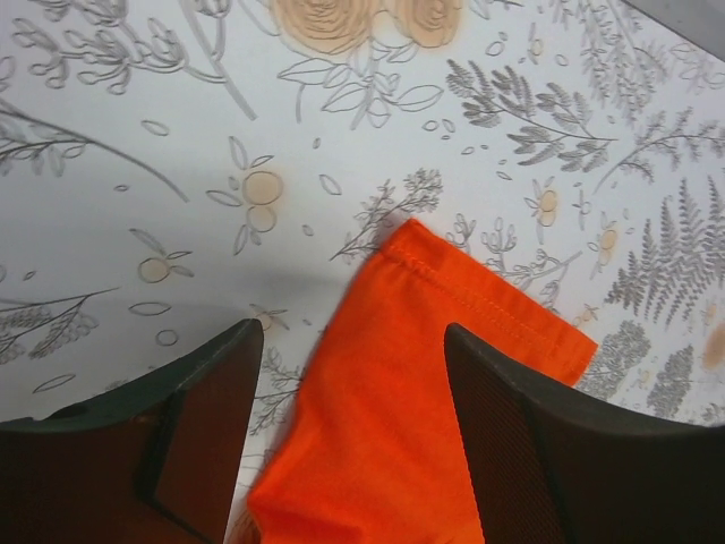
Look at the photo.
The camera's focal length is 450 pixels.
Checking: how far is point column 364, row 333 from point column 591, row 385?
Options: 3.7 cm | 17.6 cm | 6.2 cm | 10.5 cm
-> 17.6 cm
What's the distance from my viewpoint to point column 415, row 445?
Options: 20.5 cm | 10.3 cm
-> 20.5 cm
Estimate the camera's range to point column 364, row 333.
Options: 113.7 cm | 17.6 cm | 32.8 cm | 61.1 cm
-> 17.6 cm
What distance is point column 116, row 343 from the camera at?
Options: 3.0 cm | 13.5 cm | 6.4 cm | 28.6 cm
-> 13.5 cm
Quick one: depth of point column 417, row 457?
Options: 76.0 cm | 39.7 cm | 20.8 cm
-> 20.8 cm
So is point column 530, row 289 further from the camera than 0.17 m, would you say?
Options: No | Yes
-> Yes
